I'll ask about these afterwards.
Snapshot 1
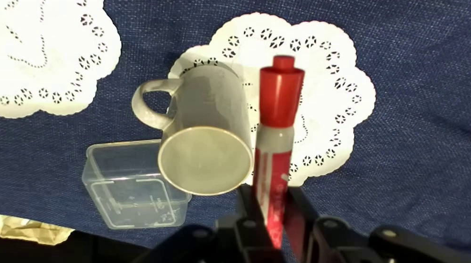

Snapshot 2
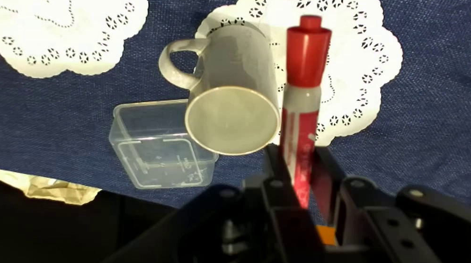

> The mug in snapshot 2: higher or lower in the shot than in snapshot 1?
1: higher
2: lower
1: higher
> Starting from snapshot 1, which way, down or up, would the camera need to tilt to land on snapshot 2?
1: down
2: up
1: down
